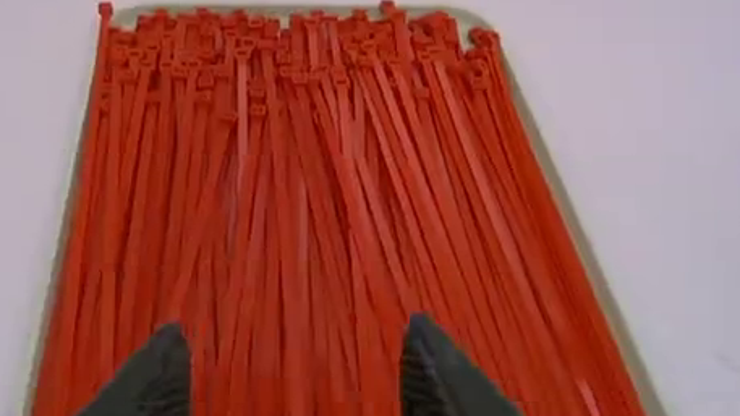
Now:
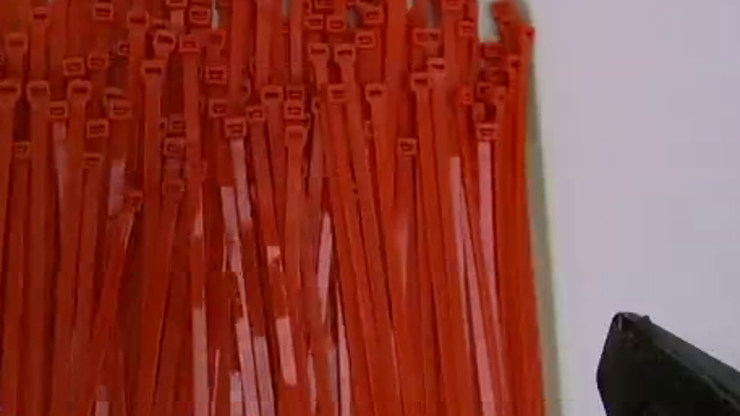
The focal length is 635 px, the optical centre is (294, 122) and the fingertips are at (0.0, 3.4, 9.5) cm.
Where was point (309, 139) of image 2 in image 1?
[351, 89]
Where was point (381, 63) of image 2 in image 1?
[395, 52]
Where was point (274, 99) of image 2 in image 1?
[324, 70]
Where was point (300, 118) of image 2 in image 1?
[343, 76]
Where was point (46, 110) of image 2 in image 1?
[171, 72]
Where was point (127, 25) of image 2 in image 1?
[224, 38]
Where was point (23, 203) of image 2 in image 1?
[152, 123]
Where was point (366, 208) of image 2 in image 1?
[398, 119]
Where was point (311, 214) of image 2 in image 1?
[358, 128]
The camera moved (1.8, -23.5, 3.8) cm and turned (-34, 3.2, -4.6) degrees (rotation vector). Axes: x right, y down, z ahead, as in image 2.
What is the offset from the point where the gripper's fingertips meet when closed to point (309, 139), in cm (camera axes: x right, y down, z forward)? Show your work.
Same point in image 1: (351, 89)
Lens distortion: small
Corrected for the turn = (351, 89) rotated by (34, -3.2, 4.6) degrees = (345, -349)
Disparity in y = -349 - 139 = -488 px
Pixels from centre = -349 - 122 = -471 px
Depth = (focal length * move down - pixels from centre * move ahead) / disparity = (635 * (-23.5) - (-471) * 3.8) / (-488) = (-14922.5 - (-1789.8)) / (-488) = -13132.7 / (-488) = 26.9 cm
Right of the camera = (x - centre x) * depth / focal length = (309 - 294) * 26.9 / 635 = 0.6 cm
Down from the camera = (y - centre y) * depth / focal length = (139 - 122) * 26.9 / 635 = 0.7 cm
Offset = (right, down, depth) - fingertips = (0.6, 0.7, 26.9) - (0.0, 3.4, 9.5) = (0.6, -2.7, 17.4) cm
Would closing now pinch that exact spot? no
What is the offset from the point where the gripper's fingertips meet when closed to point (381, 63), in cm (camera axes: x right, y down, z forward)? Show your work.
Same point in image 1: (395, 52)
Lens distortion: small
Corrected for the turn = (395, 52) rotated by (34, -3.2, 4.6) degrees = (407, -402)
Disparity in y = -402 - 63 = -465 px
Pixels from centre = -402 - 122 = -524 px
Depth = (focal length * move down - pixels from centre * move ahead) / disparity = (635 * (-23.5) - (-524) * 3.8) / (-465) = (-14922.5 - (-1991.2)) / (-465) = -12931.3 / (-465) = 27.8 cm
Right of the camera = (x - centre x) * depth / focal length = (381 - 294) * 27.8 / 635 = 3.8 cm
Down from the camera = (y - centre y) * depth / focal length = (63 - 122) * 27.8 / 635 = -2.6 cm
Offset = (right, down, depth) - fingertips = (3.8, -2.6, 27.8) - (0.0, 3.4, 9.5) = (3.8, -6.0, 18.3) cm
Would closing now pinch that exact spot? no
